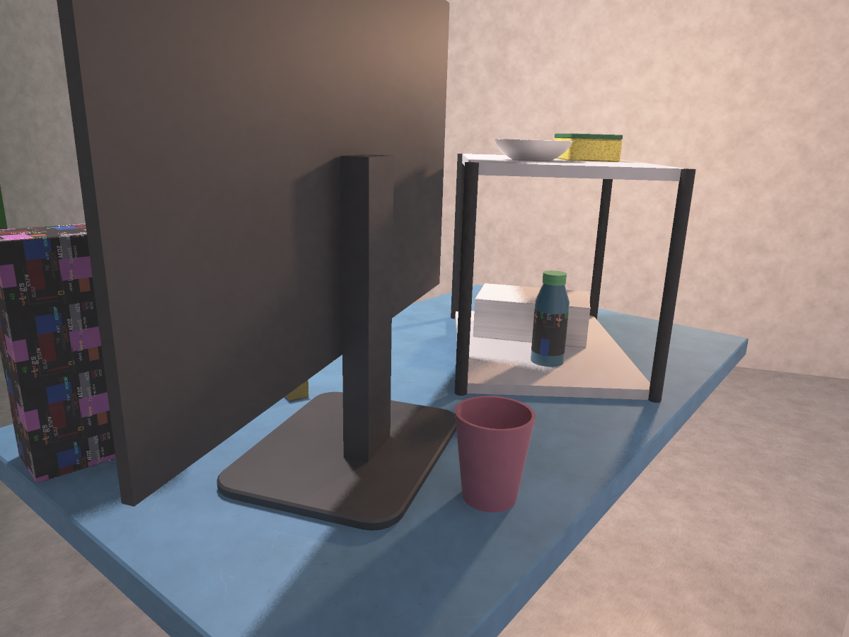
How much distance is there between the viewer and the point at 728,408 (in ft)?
7.936

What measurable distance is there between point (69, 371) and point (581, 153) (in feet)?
2.070

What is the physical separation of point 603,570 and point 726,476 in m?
0.680

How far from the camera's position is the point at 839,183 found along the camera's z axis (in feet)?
8.433

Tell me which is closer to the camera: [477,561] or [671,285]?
[477,561]

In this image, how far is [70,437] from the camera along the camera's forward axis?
21.36 inches

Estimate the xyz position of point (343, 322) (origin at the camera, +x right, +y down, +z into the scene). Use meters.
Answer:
(-0.070, 0.003, 0.532)

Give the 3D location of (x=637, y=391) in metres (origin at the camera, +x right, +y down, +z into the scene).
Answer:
(0.256, 0.087, 0.738)

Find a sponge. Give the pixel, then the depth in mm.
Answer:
(591,147), 795 mm

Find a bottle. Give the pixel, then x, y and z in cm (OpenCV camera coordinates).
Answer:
(550, 320), at (16.1, 0.3, 78.4)

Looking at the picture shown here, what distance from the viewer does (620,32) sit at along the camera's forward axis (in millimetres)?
2642

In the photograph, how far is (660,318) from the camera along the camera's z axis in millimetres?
710

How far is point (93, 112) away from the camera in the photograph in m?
0.267

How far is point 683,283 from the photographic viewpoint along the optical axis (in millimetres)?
2845

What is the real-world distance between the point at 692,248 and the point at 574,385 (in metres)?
2.331

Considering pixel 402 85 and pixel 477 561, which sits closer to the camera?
pixel 477 561

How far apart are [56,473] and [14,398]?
0.074m

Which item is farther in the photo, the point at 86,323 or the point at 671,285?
the point at 671,285

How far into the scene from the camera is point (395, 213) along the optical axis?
0.631 meters
